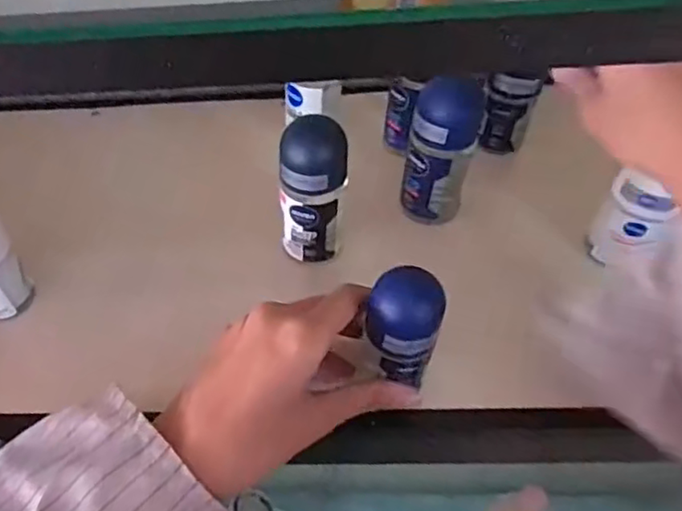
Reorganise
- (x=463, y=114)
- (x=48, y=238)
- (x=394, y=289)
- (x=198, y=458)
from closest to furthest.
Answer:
1. (x=198, y=458)
2. (x=394, y=289)
3. (x=463, y=114)
4. (x=48, y=238)

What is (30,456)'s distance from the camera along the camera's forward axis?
283 mm

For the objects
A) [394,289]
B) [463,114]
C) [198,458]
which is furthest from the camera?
[463,114]

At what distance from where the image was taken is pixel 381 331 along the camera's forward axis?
30.4 cm

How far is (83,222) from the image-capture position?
2.059ft

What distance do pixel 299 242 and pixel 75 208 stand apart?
34.2cm

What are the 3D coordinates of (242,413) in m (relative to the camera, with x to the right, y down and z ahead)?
(-0.047, 0.072, 0.281)

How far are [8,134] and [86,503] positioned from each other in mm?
399

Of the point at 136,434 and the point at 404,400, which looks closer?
the point at 136,434

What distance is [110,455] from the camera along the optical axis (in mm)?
273

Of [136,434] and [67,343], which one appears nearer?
[136,434]

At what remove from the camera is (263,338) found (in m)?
0.289

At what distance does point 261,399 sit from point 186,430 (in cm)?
3.8

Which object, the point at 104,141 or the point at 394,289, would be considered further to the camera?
the point at 104,141

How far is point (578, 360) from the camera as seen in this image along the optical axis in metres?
0.330

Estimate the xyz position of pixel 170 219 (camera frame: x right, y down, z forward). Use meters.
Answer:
(-0.200, -0.042, 0.693)

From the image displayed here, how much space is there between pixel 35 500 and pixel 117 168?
0.435 meters

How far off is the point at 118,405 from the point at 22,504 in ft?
0.197

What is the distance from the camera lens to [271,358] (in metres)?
0.283

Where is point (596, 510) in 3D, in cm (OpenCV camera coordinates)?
(18.9, 19.5, 52.6)

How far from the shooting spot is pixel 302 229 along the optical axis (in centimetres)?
37.9

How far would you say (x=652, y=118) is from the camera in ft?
0.939

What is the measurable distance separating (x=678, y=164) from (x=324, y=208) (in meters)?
0.170
